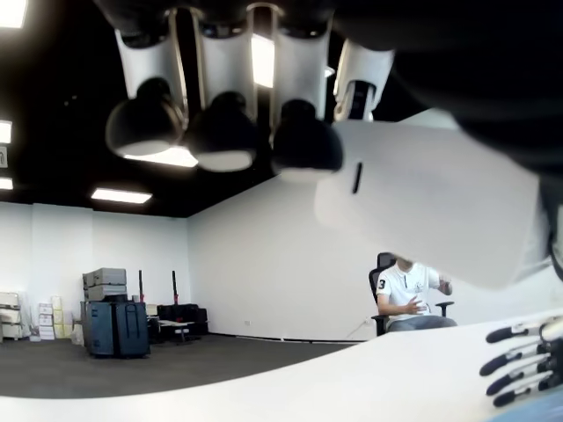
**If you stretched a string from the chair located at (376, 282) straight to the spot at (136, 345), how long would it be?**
308.2 centimeters.

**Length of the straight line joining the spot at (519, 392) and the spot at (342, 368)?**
36.5 centimeters.

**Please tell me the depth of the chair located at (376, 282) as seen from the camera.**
268.3 centimeters.

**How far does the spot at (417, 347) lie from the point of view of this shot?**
65.8 centimeters.

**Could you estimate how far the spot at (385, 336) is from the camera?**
85.8 centimeters.

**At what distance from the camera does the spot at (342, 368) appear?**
57.1 centimeters.

